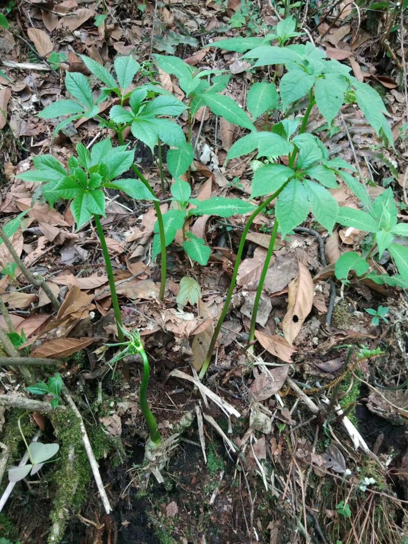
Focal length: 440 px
How far are the green stem at (234, 279) and the dry stick at (88, 452) from each other?
0.34 m

How far are the spot at (232, 433) and the green plant at (298, 143) from each other?
0.47 m

How far are the spot at (387, 379) and the spot at (376, 433) from each other?
0.10 m

How far away does the green stem at (234, 279) sit from the point where this was shot?
0.68 m

Please identify which of the dry stick at (88, 452) and the green plant at (298, 143) is nearest the camera.
The green plant

